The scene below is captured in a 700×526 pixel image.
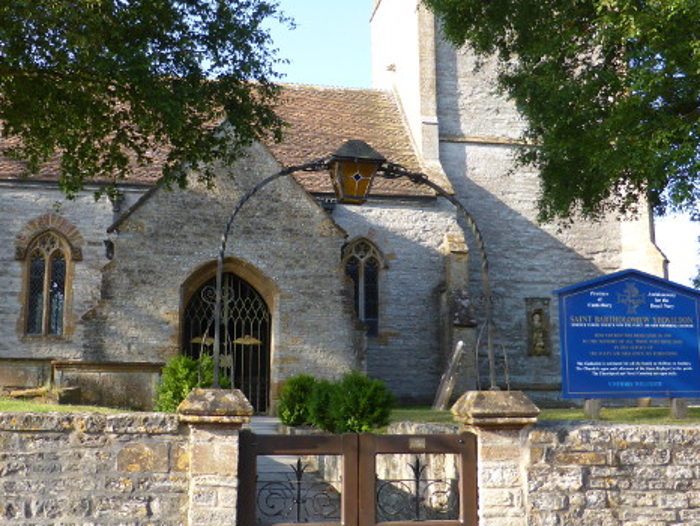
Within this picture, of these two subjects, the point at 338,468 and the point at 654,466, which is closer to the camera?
the point at 654,466

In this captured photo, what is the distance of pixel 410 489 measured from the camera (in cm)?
1038

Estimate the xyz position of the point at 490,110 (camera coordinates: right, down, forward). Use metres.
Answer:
(3.92, -4.27, 25.02)

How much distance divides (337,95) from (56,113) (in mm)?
14508

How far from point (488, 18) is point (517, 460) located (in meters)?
10.0

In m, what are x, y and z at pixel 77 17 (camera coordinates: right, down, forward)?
(-3.36, -3.03, 10.82)

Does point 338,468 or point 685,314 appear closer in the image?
point 338,468

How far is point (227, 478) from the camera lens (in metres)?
6.65

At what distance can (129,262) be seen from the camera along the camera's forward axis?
16477mm

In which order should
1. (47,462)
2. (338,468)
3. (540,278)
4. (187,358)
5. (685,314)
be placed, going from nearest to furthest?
(47,462) → (338,468) → (685,314) → (187,358) → (540,278)

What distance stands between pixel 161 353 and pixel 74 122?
508 cm

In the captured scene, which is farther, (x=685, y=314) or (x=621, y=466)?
(x=685, y=314)

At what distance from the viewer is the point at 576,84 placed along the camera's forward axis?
1390 cm

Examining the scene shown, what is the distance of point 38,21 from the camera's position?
1082 cm

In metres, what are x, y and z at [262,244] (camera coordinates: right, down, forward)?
(-1.70, -0.37, 17.23)

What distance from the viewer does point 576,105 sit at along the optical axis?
13721 millimetres

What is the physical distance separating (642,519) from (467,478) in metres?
1.41

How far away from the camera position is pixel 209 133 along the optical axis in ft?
45.2

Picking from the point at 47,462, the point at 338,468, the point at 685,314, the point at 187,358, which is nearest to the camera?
the point at 47,462

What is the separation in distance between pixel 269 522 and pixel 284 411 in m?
7.30

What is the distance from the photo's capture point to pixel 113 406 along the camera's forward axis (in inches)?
574

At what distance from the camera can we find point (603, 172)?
13200 mm

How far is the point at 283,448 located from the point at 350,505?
0.67 metres
